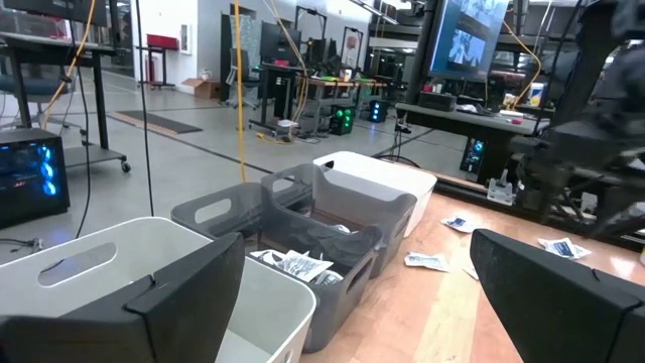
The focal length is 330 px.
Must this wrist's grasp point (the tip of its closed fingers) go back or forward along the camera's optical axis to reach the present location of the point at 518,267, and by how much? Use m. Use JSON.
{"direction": "back", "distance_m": 0.026}

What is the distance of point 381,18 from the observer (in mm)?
4558

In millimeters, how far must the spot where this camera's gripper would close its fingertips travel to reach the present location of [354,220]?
421

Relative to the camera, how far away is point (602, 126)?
325mm

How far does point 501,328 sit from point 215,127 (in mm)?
3987

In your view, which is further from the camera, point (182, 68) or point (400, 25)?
point (182, 68)

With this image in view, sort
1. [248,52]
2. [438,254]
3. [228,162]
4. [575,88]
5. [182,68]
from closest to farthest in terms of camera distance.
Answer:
[438,254] < [575,88] < [228,162] < [248,52] < [182,68]

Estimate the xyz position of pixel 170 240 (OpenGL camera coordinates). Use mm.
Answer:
(-140, -50, -294)

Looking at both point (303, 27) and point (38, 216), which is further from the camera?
point (303, 27)

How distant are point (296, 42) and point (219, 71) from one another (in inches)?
69.62

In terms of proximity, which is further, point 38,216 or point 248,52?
point 248,52

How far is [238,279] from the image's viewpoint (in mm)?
101

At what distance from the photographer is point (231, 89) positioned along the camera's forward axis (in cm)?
513.0

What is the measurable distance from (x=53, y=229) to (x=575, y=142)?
2.140 m

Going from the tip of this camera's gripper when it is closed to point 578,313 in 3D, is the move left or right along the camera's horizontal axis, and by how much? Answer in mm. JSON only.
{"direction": "right", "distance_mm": 42}

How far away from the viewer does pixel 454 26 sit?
1.041m

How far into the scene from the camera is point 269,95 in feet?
13.669

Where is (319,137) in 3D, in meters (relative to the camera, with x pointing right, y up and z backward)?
(-0.069, 0.618, -4.252)

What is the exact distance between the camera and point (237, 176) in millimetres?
2620

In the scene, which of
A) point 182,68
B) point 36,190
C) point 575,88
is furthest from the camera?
point 182,68

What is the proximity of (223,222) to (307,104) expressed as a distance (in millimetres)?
3991

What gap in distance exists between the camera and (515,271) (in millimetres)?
84

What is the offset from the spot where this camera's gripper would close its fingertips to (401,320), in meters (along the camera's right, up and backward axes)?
(0.068, -0.120, -0.225)

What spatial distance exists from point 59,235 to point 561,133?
2058mm

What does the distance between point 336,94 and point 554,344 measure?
14.610 feet

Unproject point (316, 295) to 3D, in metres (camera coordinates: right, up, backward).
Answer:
(-0.006, -0.084, -0.248)

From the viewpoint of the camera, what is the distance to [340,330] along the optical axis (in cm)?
30.9
